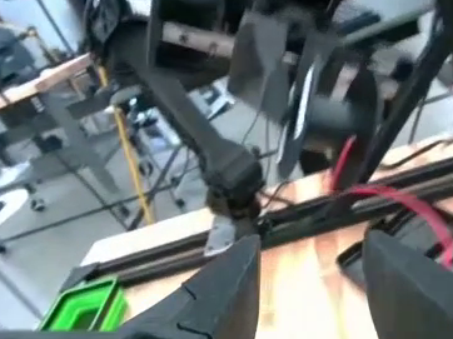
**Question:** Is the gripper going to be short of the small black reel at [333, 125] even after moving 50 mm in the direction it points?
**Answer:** Yes

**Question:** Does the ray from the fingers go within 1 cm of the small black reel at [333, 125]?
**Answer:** No

